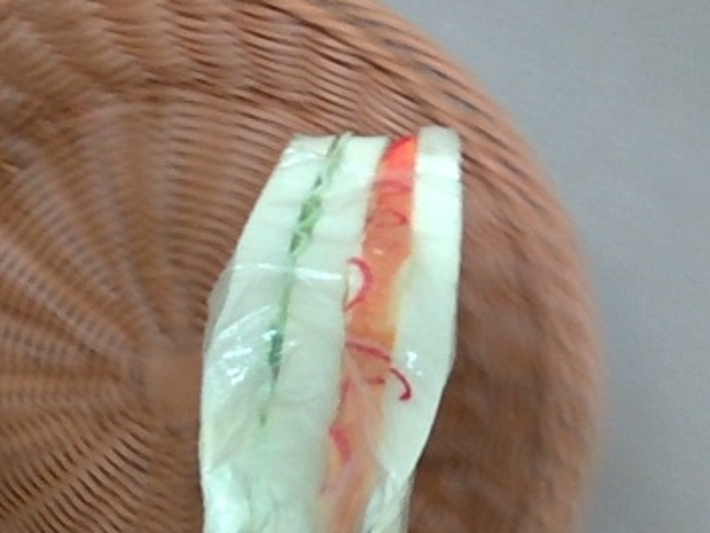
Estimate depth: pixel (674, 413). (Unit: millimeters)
303mm.
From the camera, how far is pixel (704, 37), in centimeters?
28.8cm.
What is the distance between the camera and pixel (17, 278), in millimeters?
306mm.
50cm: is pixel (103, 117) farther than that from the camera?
No.
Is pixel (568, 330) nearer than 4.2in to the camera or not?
No.
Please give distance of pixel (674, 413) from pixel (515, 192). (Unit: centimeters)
12.5cm.
